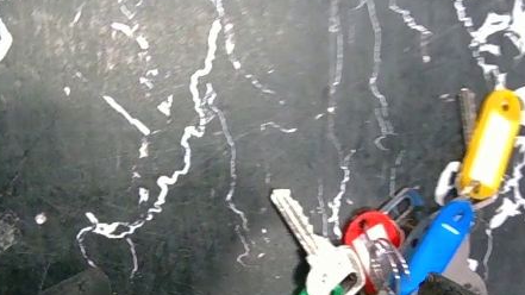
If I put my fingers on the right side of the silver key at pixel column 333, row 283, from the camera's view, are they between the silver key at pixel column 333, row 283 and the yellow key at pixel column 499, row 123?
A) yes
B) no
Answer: A)
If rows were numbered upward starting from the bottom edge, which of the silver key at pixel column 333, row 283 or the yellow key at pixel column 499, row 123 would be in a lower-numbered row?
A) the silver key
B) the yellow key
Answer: A)
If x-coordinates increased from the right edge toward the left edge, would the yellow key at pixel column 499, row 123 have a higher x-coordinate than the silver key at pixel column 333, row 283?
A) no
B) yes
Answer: A)
